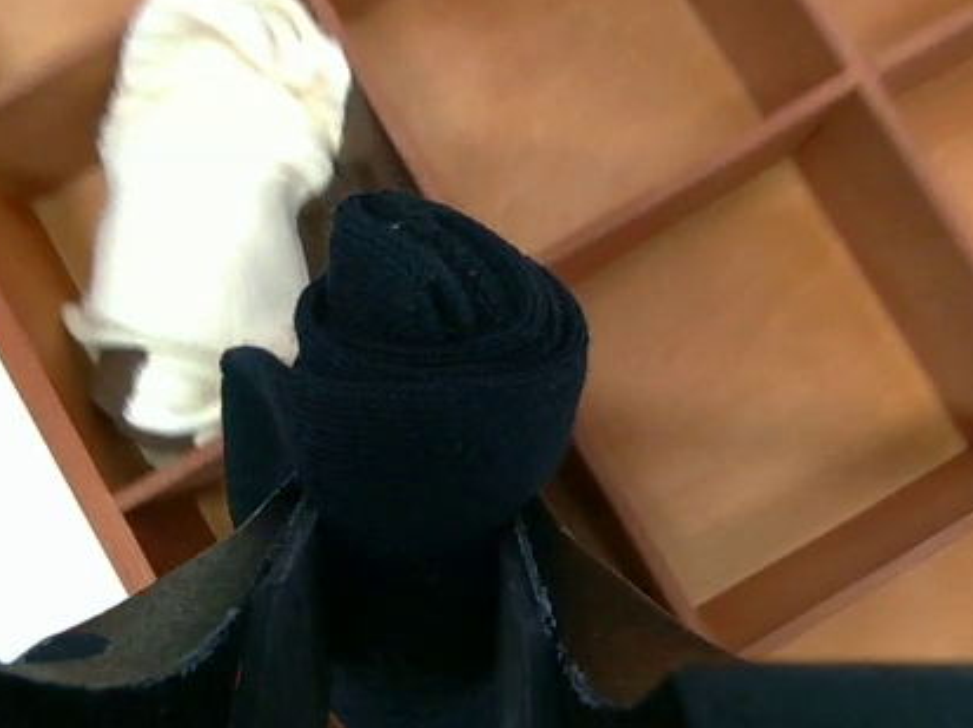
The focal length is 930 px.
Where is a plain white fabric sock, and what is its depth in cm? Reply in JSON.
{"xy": [229, 104], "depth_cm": 17.9}
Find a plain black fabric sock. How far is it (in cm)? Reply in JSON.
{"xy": [422, 411], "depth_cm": 10.6}
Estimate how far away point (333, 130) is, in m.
0.185
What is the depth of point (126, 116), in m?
0.186
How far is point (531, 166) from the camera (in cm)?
22.3
